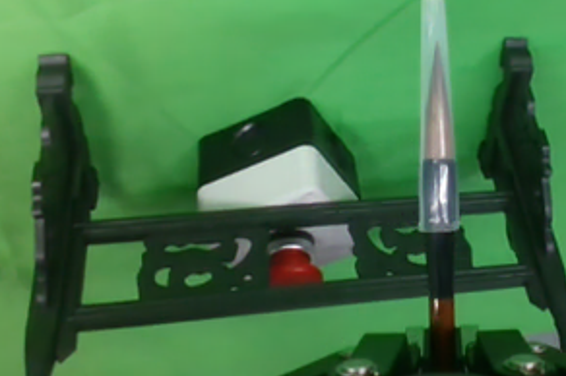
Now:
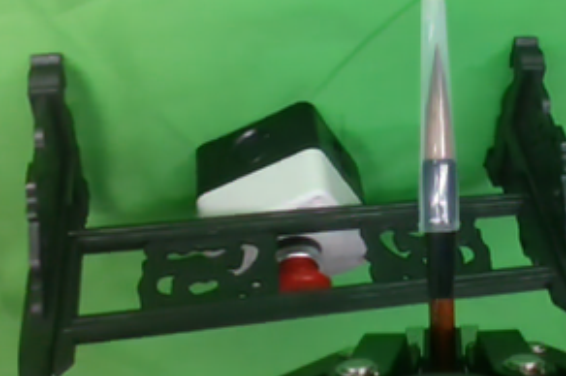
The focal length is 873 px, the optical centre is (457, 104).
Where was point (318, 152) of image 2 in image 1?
[312, 148]
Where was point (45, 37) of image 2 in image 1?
[51, 40]
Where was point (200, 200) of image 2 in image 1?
[200, 191]
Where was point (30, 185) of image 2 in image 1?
[35, 183]
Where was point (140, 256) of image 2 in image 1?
[140, 248]
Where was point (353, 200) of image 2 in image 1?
[346, 195]
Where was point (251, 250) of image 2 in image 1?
[244, 244]
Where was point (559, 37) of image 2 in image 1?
[549, 38]
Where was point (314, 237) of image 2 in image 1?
[307, 230]
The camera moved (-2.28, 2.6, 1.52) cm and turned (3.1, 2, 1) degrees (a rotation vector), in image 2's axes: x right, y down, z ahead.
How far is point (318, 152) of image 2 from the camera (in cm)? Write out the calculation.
Match in image 1: (312, 148)
Lens distortion: small
Corrected for the turn = (312, 148) rotated by (-3.1, -2, -1) degrees = (281, 199)
Parallax in y = 199 - 152 = 47 px
Pixels from centre = 199 - 104 = 95 px
Depth = (focal length * move down - pixels from centre * move ahead) / parallax = (873 * 2.6 - 95 * 1.52) / 47 = (2269.8 - 144.4) / 47 = 2125.4 / 47 = 45.2 cm
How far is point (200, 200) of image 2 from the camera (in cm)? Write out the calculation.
Match in image 1: (200, 191)
Lens distortion: small
Corrected for the turn = (200, 191) rotated by (-3.1, -2, -1) degrees = (167, 245)
Parallax in y = 245 - 200 = 45 px
Pixels from centre = 245 - 104 = 141 px
Depth = (focal length * move down - pixels from centre * move ahead) / parallax = (873 * 2.6 - 141 * 1.52) / 45 = (2269.8 - 214.32) / 45 = 2055.48 / 45 = 45.7 cm
